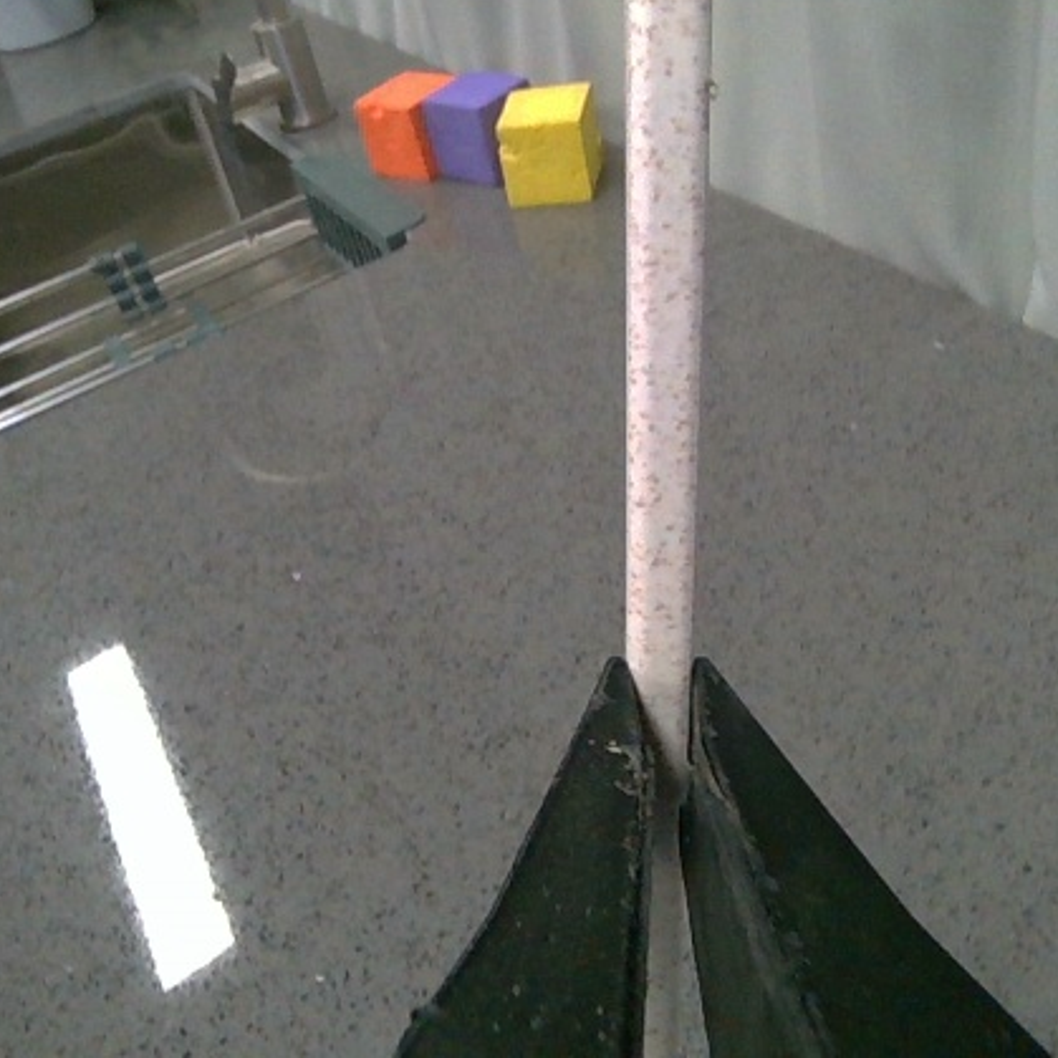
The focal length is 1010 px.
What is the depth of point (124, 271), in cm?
82.5
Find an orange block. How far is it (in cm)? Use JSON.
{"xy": [392, 109], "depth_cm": 76.8}
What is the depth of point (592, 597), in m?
0.428
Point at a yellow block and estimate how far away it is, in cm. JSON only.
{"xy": [551, 147], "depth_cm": 69.5}
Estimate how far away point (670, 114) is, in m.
0.077
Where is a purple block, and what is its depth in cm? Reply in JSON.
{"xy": [460, 112], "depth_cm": 73.9}
